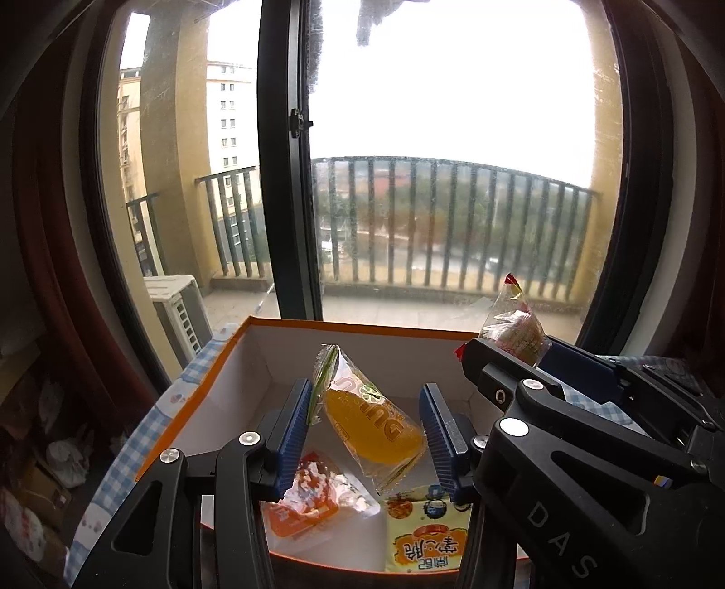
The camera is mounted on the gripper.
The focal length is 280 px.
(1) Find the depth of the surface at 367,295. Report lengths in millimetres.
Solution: 632 millimetres
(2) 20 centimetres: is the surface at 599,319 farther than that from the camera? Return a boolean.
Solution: true
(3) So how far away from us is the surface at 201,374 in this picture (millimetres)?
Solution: 376 millimetres
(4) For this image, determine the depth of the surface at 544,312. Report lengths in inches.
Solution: 23 inches
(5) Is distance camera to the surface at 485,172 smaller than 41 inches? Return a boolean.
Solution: true
